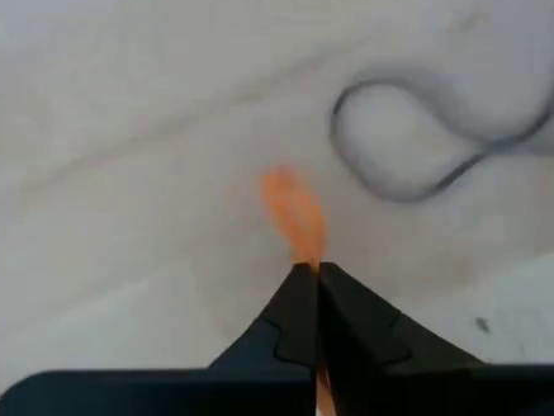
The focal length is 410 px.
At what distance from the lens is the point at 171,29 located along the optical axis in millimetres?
132

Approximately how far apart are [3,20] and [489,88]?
16.1 cm

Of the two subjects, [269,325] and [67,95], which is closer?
[269,325]

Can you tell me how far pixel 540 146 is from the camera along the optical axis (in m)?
0.13

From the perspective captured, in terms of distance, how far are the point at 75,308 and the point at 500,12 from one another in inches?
6.73

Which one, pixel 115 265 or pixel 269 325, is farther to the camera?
pixel 115 265

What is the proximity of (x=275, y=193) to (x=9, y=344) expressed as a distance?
10.8cm

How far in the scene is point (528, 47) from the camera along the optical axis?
129 mm

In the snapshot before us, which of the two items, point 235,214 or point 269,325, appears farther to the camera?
point 235,214

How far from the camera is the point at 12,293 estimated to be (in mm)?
142

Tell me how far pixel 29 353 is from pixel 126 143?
0.08 meters

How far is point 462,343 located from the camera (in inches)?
5.45

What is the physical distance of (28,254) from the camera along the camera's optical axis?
140 millimetres

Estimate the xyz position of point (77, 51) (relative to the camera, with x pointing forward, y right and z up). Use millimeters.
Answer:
(134, -66, 52)

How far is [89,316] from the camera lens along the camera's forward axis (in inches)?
5.57

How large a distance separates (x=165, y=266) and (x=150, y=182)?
1.15 inches

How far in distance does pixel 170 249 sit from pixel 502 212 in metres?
0.11

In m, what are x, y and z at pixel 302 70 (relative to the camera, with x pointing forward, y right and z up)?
(0.132, 0.008, 0.044)

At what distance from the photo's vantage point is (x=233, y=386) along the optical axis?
3.5cm

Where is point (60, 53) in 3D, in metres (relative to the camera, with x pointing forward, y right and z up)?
(0.134, -0.072, 0.051)

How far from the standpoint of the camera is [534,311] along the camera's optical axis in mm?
137
